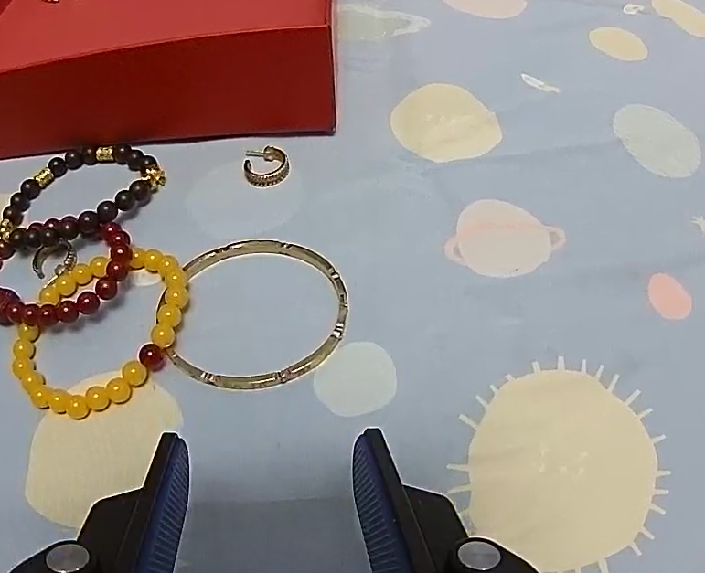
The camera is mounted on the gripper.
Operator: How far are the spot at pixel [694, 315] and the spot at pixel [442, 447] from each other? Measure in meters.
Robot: around 0.107m
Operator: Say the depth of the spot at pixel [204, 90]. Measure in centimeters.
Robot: around 20.0cm
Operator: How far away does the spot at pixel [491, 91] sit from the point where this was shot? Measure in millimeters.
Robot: around 241mm
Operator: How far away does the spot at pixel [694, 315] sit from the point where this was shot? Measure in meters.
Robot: around 0.178m
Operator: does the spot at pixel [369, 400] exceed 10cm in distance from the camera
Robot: yes
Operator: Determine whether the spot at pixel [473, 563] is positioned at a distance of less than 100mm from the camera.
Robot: yes
